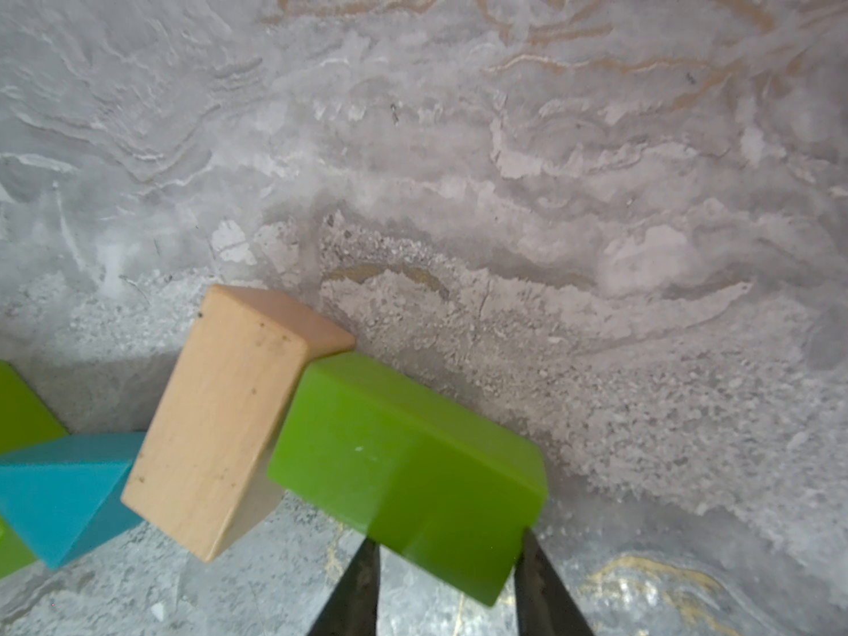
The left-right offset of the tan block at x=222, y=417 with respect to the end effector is 5.7 cm left.
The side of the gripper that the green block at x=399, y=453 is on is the left.
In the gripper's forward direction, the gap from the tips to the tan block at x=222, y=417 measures 1.3 cm.
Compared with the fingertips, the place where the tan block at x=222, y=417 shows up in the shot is higher.
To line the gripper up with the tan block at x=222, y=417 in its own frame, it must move 3.0 cm up.
